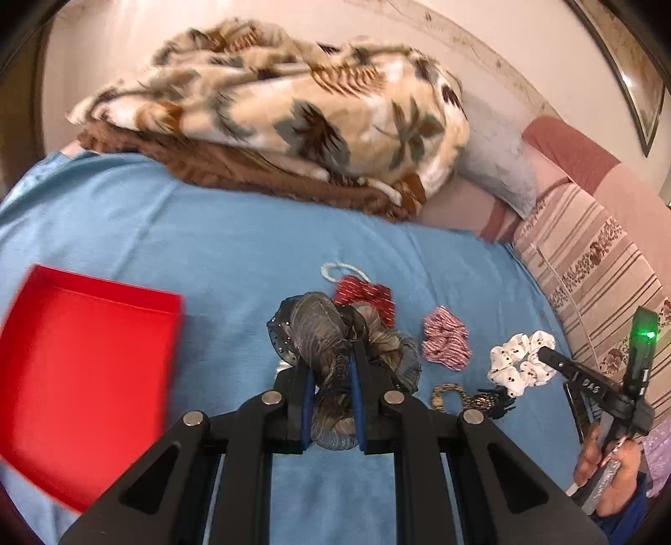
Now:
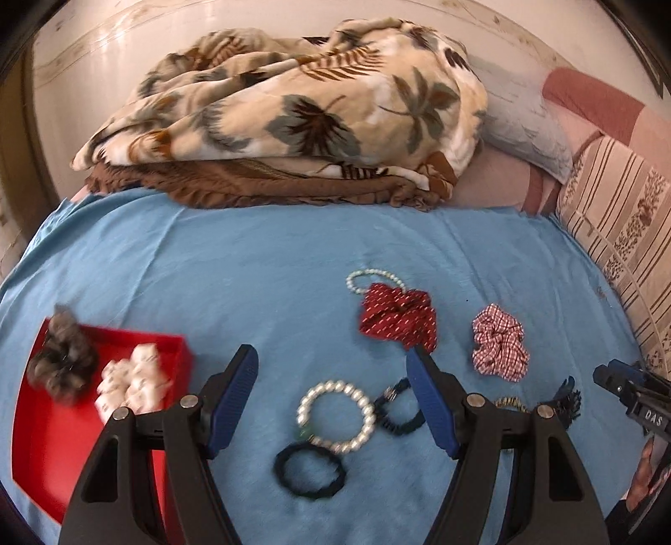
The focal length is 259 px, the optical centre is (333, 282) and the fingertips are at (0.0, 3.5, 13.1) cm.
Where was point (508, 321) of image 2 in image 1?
[455, 321]
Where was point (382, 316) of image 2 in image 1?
[352, 302]
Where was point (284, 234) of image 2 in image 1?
[270, 222]
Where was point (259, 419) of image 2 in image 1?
[245, 376]
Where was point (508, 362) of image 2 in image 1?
[453, 353]
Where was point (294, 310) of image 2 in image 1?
[275, 288]
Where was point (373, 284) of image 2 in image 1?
[344, 275]
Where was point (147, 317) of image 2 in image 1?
[138, 277]
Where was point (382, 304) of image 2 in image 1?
[352, 291]
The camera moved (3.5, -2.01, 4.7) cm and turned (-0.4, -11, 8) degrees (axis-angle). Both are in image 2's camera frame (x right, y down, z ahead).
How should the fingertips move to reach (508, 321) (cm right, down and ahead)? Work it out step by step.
Match in image 1: (455, 321)
Lens distortion: too large to triangulate
Depth ≈ 25.2 cm
Right of the camera ≈ 20.8 cm
Down from the camera ≈ 4.6 cm
Offset = (right, down, depth) - fingertips = (20.8, 4.6, 25.2) - (0.0, 3.5, 13.1) = (20.8, 1.1, 12.1) cm
Between the fingers? no
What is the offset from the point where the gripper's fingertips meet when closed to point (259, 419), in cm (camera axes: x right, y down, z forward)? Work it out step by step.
Match in image 1: (245, 376)
Lens distortion: large, but it has little effect on this depth
Corrected for the turn = (245, 376) rotated by (0.4, 11, -8) degrees = (311, 378)
Disparity in x = 311 - 259 = 52 px
Pixels from centre = 311 - 333 = -22 px
Depth = (focal length * move right - pixels from centre * move ahead) / disparity = (259 * 3.5 - (-22) * 4.7) / 52 = (906.5 - (-103.4)) / 52 = 1009.9 / 52 = 19.4 cm
Right of the camera ≈ -6.3 cm
Down from the camera ≈ 11.8 cm
Offset = (right, down, depth) - fingertips = (-6.3, 11.8, 19.4) - (0.0, 3.5, 13.1) = (-6.3, 8.3, 6.3) cm
Between the fingers? no
